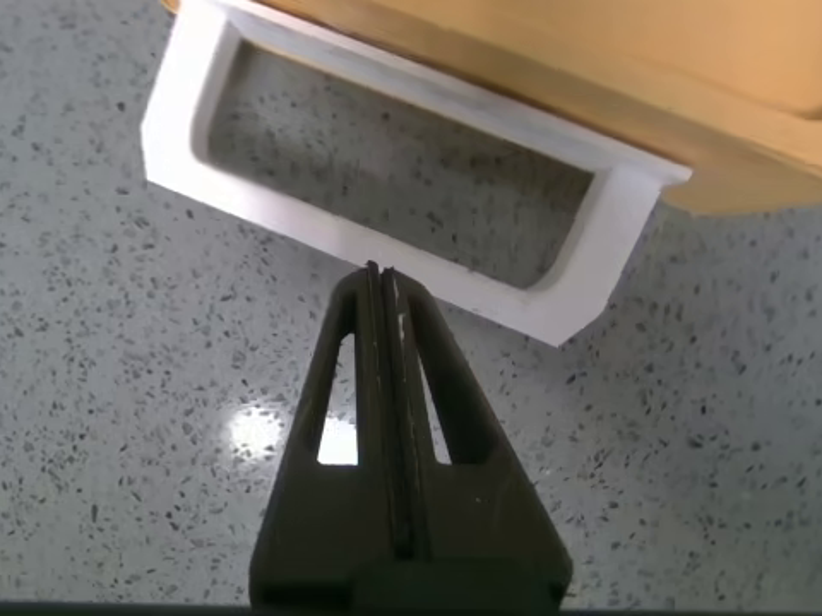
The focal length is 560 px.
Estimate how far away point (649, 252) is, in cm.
19.5
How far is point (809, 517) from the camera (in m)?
0.198
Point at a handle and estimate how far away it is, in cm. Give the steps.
Location: (547, 310)
Edge pixels: (158, 75), (626, 259)
Span in pixels = sqrt((626 - 158)^2 + (259 - 75)^2) = 503 px
Real span: about 14.5 cm
Distance from the camera = focal length * real span / span in pixels = 560 * 14.5 / 503 = 16.1 cm
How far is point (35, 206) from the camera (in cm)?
21.7
